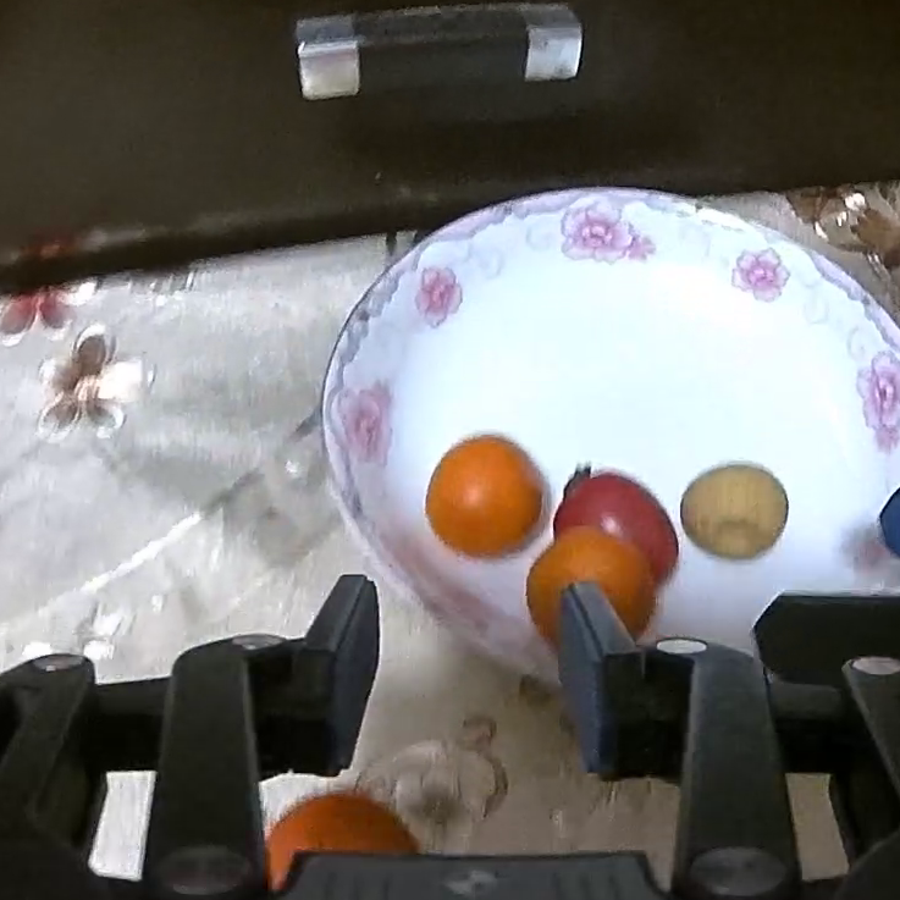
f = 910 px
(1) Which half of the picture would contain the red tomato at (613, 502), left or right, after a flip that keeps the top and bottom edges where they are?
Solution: left
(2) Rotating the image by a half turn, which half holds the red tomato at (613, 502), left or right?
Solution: left
